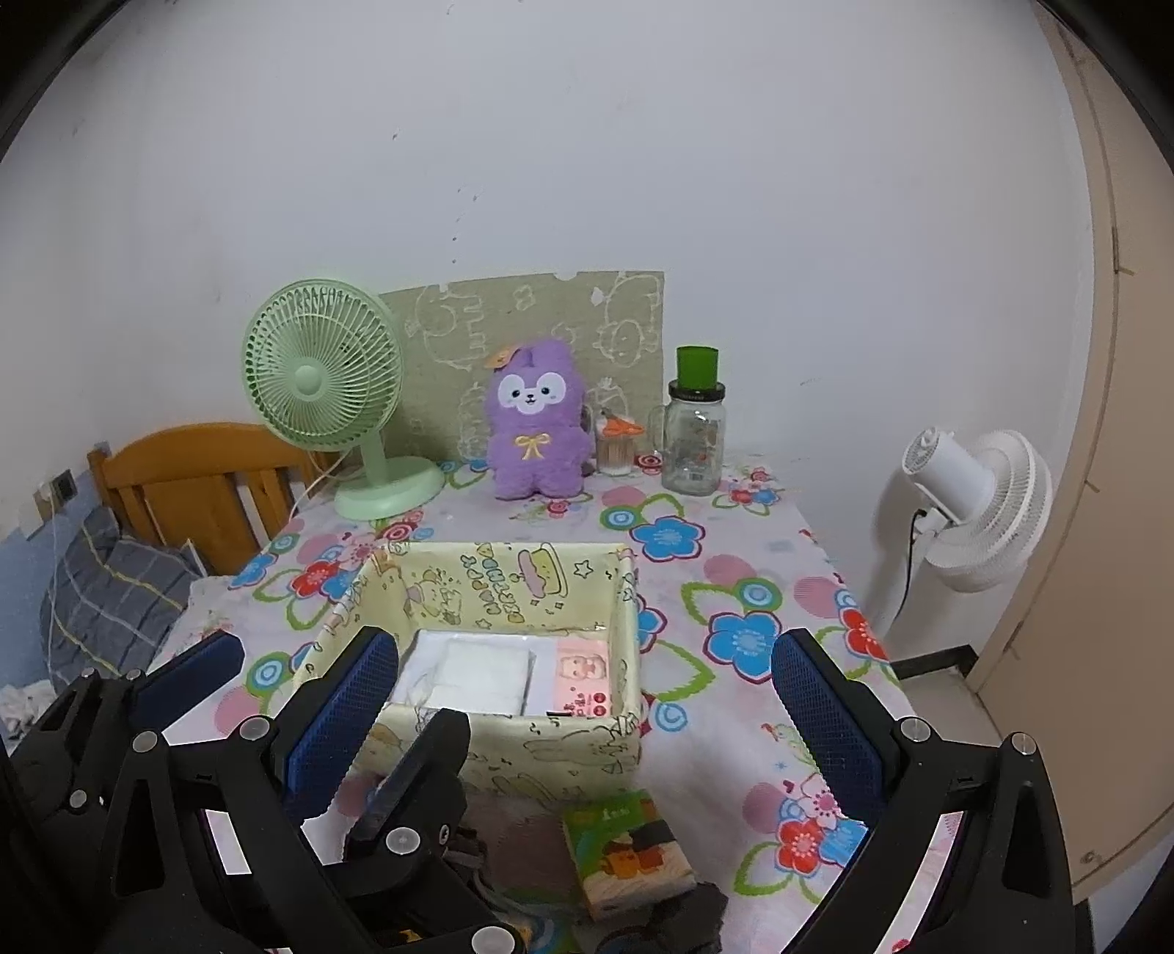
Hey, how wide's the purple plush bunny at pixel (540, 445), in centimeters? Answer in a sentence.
The estimated width of the purple plush bunny at pixel (540, 445) is 12.2 cm.
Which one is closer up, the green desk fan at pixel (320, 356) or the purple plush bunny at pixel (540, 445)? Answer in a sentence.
Depth-wise, of the green desk fan at pixel (320, 356) and the purple plush bunny at pixel (540, 445), the nearer is the green desk fan.
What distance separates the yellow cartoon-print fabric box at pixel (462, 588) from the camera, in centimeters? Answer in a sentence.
The yellow cartoon-print fabric box at pixel (462, 588) lies at roughly 33.7 cm from the camera.
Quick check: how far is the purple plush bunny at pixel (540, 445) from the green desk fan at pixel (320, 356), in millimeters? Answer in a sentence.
The direct distance between the purple plush bunny at pixel (540, 445) and the green desk fan at pixel (320, 356) works out to 291 mm.
